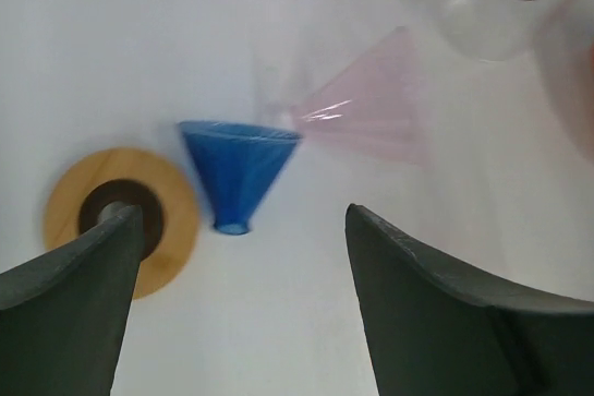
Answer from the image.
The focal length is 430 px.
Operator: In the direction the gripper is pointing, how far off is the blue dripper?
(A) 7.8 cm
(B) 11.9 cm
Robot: B
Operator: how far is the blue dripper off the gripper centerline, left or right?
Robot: 0.5 cm to the left
